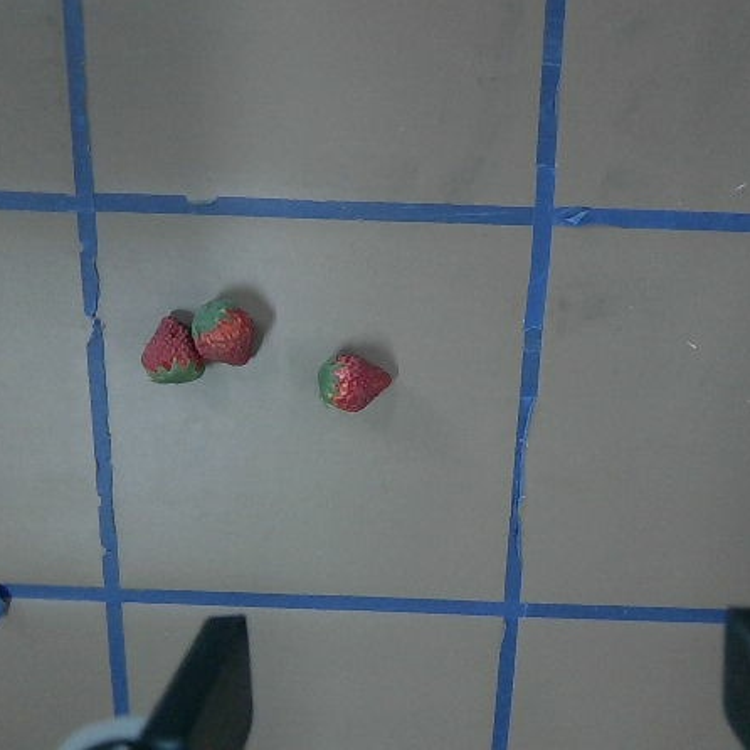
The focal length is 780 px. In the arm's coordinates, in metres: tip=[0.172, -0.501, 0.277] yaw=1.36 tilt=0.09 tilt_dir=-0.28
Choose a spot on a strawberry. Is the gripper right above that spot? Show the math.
Strawberry: at (350, 380)
Spot straight below the gripper: (452, 356)
Gap right in the picture ≈ -0.054 m
Gap up in the picture ≈ -0.005 m
Picture right, in the arm's axes = (cos(yaw), sin(yaw)) = (cos(1.36), sin(1.36)) = (0.209, 0.978)
Picture up, in the arm's axes = (-sin(yaw), cos(yaw)) = (-0.978, 0.209)
Move = gap right · picture right + gap up · picture up = -0.054 · (0.209, 0.978) + (-0.005) · (-0.978, 0.209) = (-0.006, -0.054) m
Target = tip + move = (0.172, -0.501) + (-0.006, -0.054) = (0.166, -0.555) m
Length of the move = √((-0.006)² + (-0.054)²) = 0.054 m
Lined up (within 0.02 m)? 0.054 ≥ 0.02, so no
